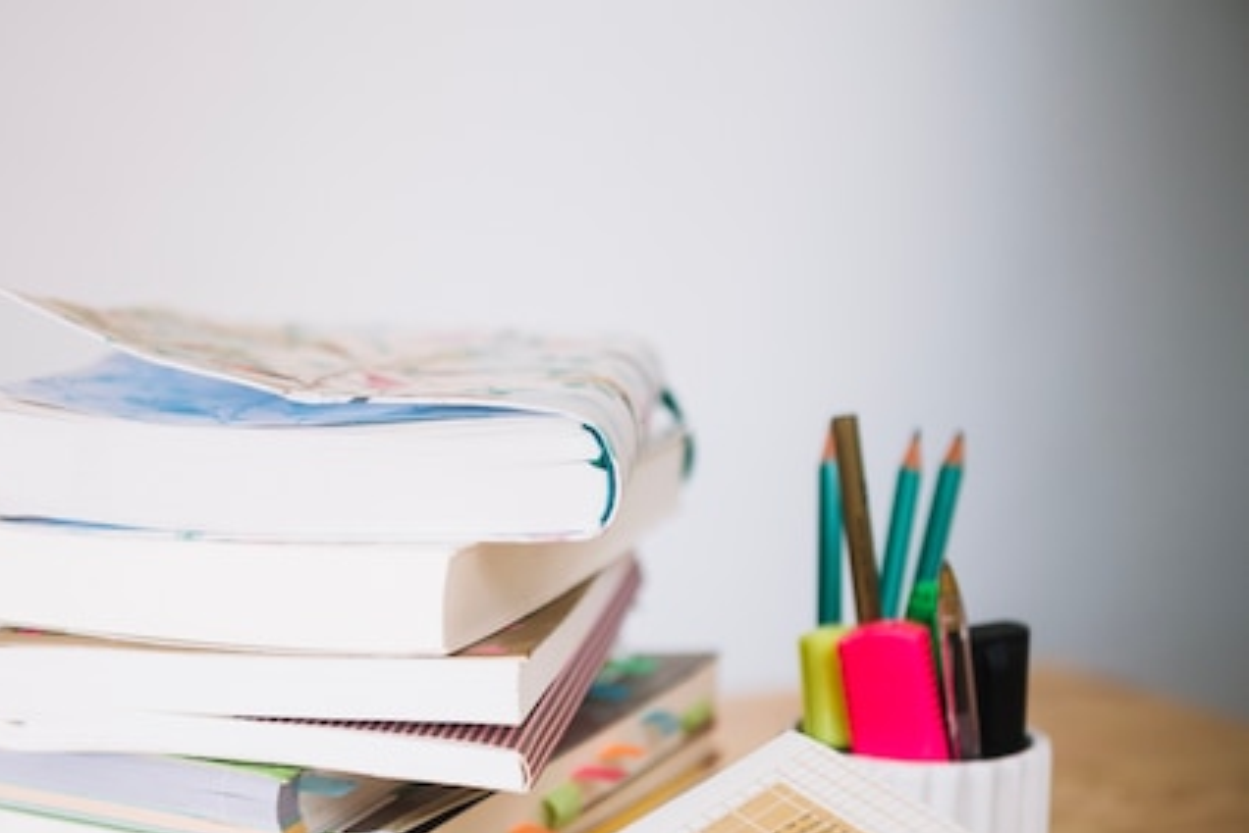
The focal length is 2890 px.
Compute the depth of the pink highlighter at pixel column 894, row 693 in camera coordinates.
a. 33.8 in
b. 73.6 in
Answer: a
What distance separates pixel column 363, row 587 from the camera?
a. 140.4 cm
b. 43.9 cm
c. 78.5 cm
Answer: c
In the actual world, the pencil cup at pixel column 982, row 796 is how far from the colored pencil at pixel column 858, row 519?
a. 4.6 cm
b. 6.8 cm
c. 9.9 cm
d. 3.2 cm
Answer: c
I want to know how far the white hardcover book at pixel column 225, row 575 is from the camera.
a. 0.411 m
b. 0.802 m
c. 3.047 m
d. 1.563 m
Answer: b
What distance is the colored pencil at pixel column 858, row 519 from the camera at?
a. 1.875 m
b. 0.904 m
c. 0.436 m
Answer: b
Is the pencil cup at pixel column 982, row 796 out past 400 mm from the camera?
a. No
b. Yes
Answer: b
